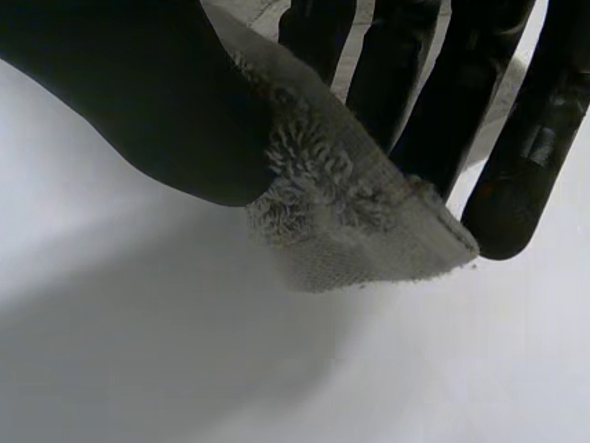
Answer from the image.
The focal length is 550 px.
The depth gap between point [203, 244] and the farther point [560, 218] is 13.4 cm.
